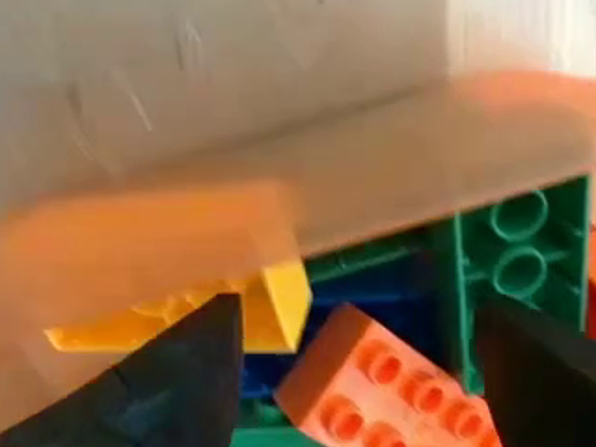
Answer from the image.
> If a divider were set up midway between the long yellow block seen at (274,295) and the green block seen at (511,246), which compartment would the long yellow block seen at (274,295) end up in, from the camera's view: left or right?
left
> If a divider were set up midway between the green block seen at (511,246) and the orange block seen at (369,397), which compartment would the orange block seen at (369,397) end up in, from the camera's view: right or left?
left
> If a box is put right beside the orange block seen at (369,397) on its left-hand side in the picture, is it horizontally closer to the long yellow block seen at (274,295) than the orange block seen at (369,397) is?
yes
